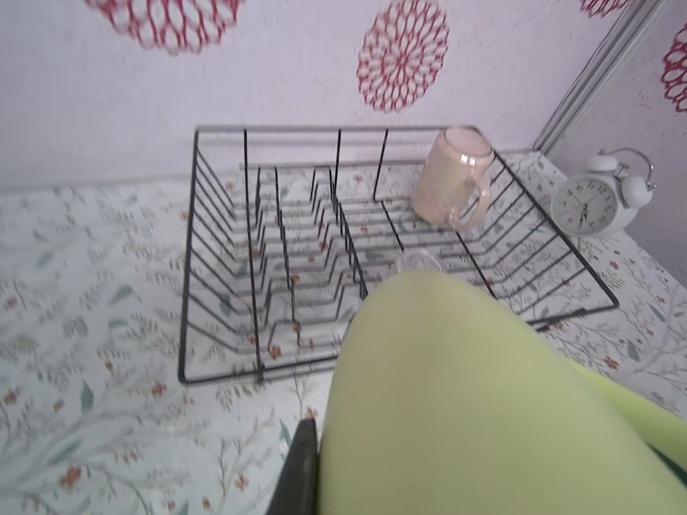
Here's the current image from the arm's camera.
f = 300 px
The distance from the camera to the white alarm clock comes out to 20 inches.
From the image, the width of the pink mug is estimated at 4 inches.
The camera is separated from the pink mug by 16 inches.
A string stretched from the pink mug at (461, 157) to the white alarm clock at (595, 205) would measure 11 inches.
